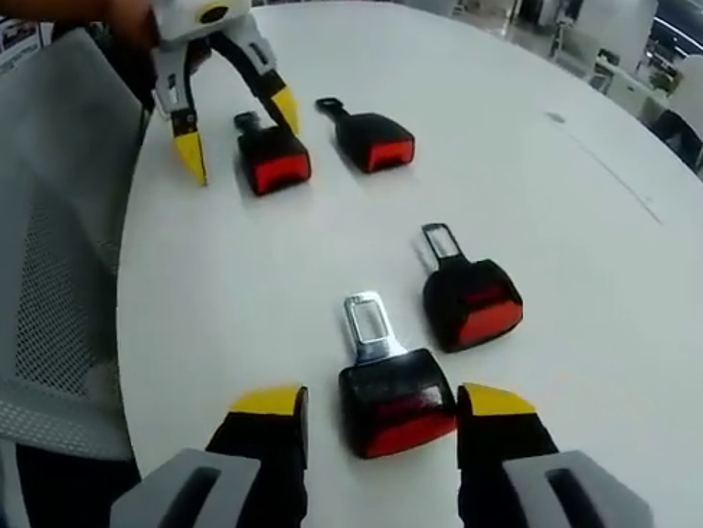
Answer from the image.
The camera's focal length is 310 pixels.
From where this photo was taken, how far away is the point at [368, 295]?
Approximately 19.2 centimetres.

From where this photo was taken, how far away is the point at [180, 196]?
Approximately 24.2 centimetres.

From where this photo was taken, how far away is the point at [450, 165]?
Approximately 29.7 centimetres.

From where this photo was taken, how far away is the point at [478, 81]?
Approximately 44.8 centimetres.

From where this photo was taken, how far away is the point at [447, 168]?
Approximately 29.3 centimetres.

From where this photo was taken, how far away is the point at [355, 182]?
Approximately 26.5 centimetres.

